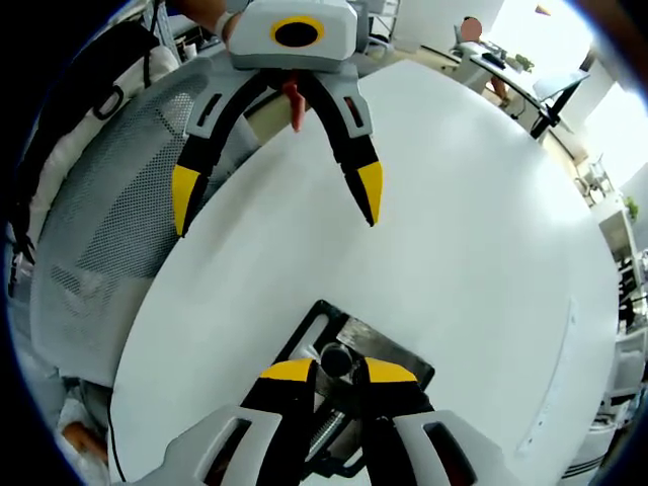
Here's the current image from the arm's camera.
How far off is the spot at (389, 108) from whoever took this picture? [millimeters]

Estimated at 292 millimeters.

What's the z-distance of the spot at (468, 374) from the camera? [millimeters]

About 179 millimeters.

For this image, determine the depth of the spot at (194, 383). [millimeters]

Roughly 164 millimeters.

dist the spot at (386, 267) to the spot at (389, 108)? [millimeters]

My estimate is 278 millimeters.

